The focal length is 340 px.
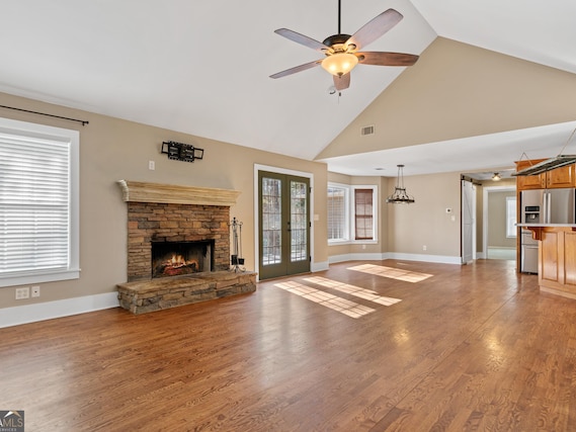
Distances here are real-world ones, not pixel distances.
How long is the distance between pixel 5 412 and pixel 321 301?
3587 mm

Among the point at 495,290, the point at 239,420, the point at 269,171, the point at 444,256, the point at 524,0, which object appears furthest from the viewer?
the point at 444,256

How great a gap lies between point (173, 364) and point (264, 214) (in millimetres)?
4108

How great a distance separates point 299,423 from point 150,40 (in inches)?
153

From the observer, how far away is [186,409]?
214cm

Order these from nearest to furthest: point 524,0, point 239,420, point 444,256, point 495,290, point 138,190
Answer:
point 239,420, point 524,0, point 138,190, point 495,290, point 444,256

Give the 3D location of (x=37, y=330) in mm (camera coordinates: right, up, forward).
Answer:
(-2677, -1224, 3652)

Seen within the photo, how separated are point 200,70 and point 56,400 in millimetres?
3743

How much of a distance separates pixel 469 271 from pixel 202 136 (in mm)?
6444

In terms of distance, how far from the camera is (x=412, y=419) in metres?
2.04

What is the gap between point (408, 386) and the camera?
243 cm

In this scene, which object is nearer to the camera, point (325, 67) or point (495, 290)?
point (325, 67)

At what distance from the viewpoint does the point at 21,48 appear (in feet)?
11.0

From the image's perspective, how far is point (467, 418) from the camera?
6.73 feet

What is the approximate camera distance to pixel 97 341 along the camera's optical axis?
333cm

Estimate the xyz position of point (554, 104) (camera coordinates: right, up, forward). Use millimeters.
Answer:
(3669, 1536, 4810)

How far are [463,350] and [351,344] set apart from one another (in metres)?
0.98

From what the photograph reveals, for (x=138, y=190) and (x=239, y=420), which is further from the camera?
(x=138, y=190)

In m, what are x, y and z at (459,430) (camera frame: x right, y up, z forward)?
(0.95, -1.19, 1.93)

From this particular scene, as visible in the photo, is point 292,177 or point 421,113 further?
point 292,177

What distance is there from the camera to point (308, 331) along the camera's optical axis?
364cm

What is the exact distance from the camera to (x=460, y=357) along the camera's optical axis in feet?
9.67

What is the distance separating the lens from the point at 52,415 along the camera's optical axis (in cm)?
207
